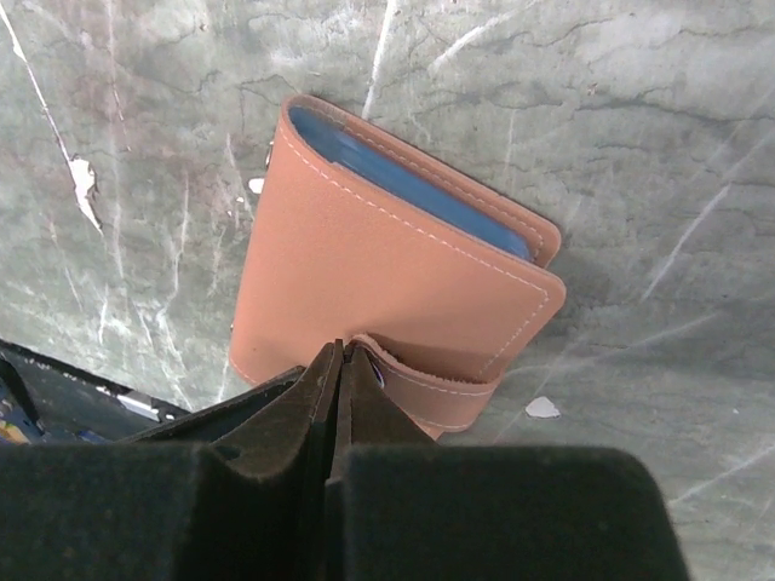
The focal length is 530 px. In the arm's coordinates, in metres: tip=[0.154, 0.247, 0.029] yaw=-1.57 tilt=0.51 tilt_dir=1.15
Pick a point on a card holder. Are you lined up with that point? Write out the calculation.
Card holder: pixel (371, 275)
Spot straight below the gripper: (376, 311)
Gap right in the picture ≈ 0.006 m
Gap up in the picture ≈ 0.028 m
Picture right, in the arm's axes = (cos(yaw), sin(yaw)) = (cos(-1.57), sin(-1.57)) = (0.001, -1.000)
Picture up, in the arm's axes = (-sin(yaw), cos(yaw)) = (1.000, 0.001)
Move = gap right * picture right + gap up * picture up = 0.006 * (0.001, -1.000) + 0.028 * (1.000, 0.001) = (0.028, -0.006) m
Goal = tip + move = (0.154, 0.247) + (0.028, -0.006) = (0.182, 0.241) m
Distance to move = sqrt(0.028^2 + (-0.006)^2) = 0.029 m
Lined up (within 0.02 m)? 0.029 >= 0.02, so no
